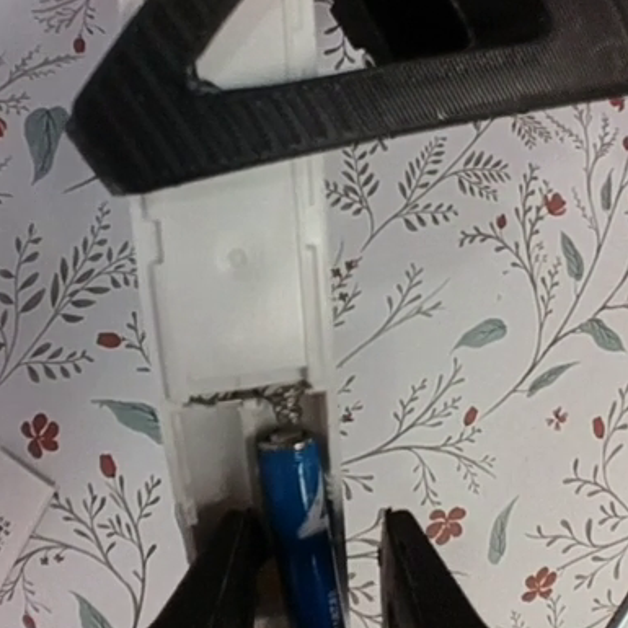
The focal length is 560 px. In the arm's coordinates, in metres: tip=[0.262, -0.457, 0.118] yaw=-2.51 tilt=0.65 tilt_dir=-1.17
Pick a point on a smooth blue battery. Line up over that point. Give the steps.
Smooth blue battery: pixel (291, 460)
Spot straight below the gripper: (318, 538)
Error right in the image ~ -0.007 m
Error up in the image ~ 0.018 m
Image right, in the arm's axes = (cos(yaw), sin(yaw)) = (cos(-2.51), sin(-2.51)) = (-0.807, -0.590)
Image up, in the arm's axes = (-sin(yaw), cos(yaw)) = (0.590, -0.807)
Move = error right * image right + error up * image up = -0.007 * (-0.807, -0.590) + 0.018 * (0.590, -0.807) = (0.016, -0.010) m
New position = tip + move = (0.262, -0.457) + (0.016, -0.010) = (0.278, -0.467) m
Length of the move = sqrt(0.016**2 + (-0.010)**2) = 0.019 m
Lined up before the move (within 0.02 m)? 0.019 < 0.02, so yes
